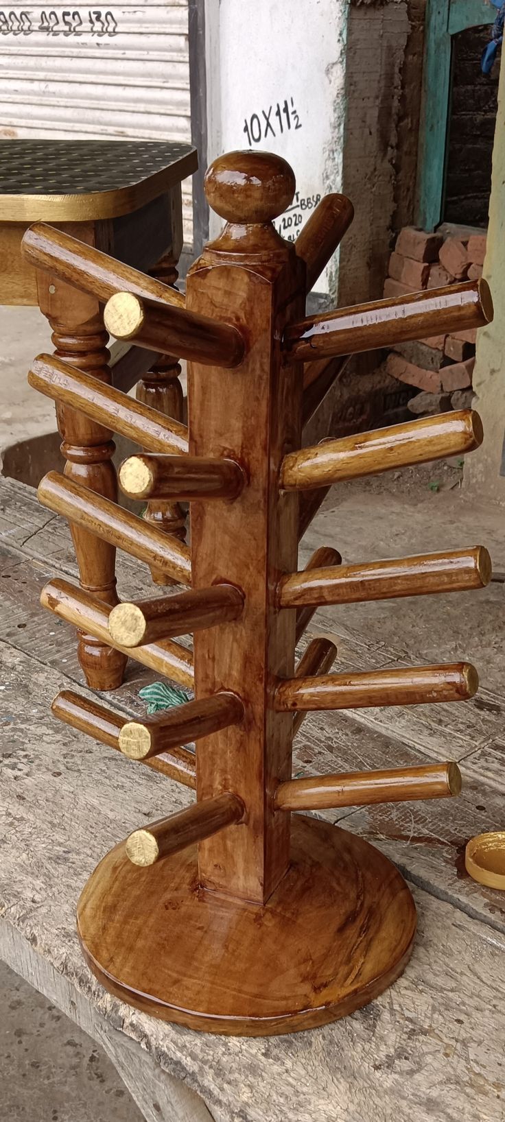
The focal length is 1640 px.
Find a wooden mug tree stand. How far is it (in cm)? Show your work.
Pixel: (246, 610)
Endpoints: (246, 153), (252, 1035)
Size in pixels = √((252 − 246)² + (1035 − 153)²) = 882 px
Real size ≈ 44.1 cm
Distance = focal length × real size / size in pixels = 1640 × 44.1 / 882 = 82.0 cm
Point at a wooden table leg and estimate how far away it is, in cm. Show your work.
Pixel: (86, 459)
Endpoints: (79, 227), (106, 688)
Size in pixels = √((106 − 79)² + (688 − 227)²) = 462 px
Real size ≈ 32.4 cm
Distance = focal length × real size / size in pixels = 1640 × 32.4 / 462 = 115.0 cm
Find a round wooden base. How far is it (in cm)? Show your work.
Pixel: (249, 943)
Endpoints: (84, 946), (414, 926)
Size in pixels = √((414 − 84)² + (946 − 926)²) = 331 px
Real size ≈ 17.4 cm
Distance = focal length × real size / size in pixels = 1640 × 17.4 / 331 = 86.2 cm
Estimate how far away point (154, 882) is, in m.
0.905
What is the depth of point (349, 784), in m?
0.826
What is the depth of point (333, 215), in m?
0.824
